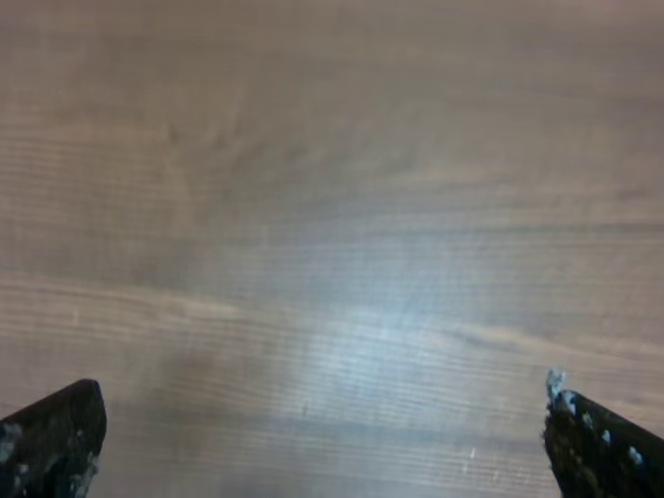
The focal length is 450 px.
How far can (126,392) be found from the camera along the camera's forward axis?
0.929 ft

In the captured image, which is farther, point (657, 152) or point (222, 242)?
point (657, 152)

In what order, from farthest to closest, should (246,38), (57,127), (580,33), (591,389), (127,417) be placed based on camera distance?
(580,33), (246,38), (57,127), (591,389), (127,417)

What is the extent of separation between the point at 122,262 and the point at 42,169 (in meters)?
0.094

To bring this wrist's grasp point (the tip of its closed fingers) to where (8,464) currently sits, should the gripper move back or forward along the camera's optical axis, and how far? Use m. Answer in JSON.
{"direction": "back", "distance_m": 0.027}

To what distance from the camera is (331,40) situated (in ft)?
1.224

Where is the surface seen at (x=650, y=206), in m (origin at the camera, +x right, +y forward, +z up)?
(0.254, 0.353, 0.034)

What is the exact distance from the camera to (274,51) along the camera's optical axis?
1.199ft

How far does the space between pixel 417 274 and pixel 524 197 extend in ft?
0.357

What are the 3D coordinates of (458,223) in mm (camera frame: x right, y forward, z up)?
(94, 335, 19)

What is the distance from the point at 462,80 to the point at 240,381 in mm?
293

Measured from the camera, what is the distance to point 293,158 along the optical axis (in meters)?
0.339

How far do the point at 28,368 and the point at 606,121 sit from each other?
0.469 meters

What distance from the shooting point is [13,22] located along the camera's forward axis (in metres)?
0.354

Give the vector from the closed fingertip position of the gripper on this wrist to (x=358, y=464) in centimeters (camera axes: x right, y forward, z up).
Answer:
(1.7, 18.7, -10.2)

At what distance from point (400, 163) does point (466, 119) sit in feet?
0.232

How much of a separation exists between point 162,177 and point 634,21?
1.436 feet

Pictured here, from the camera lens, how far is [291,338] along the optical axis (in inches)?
11.85

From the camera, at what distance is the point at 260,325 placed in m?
0.302

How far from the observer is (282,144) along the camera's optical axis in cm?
34.2

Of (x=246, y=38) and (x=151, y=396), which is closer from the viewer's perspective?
(x=151, y=396)

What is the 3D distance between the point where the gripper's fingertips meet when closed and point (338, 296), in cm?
21.7

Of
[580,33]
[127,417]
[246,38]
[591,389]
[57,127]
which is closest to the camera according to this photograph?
[127,417]

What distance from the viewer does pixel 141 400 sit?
0.927 feet

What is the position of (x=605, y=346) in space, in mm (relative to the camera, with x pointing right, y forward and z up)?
(195, 317, -70)

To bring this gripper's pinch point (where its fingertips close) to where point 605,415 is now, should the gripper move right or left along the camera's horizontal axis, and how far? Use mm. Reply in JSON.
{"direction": "right", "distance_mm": 48}
